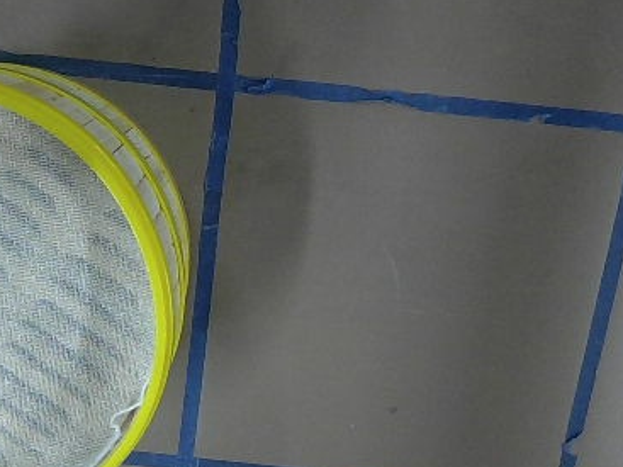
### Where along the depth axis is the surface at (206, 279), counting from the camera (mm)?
Depth: 462mm.

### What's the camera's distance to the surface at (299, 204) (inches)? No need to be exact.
The depth is 18in.

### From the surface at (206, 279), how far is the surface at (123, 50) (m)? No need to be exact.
Estimated: 0.14m.

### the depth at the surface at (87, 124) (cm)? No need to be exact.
It's 34cm away.

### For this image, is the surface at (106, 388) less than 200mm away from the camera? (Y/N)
N

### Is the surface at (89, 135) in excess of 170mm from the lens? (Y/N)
Y

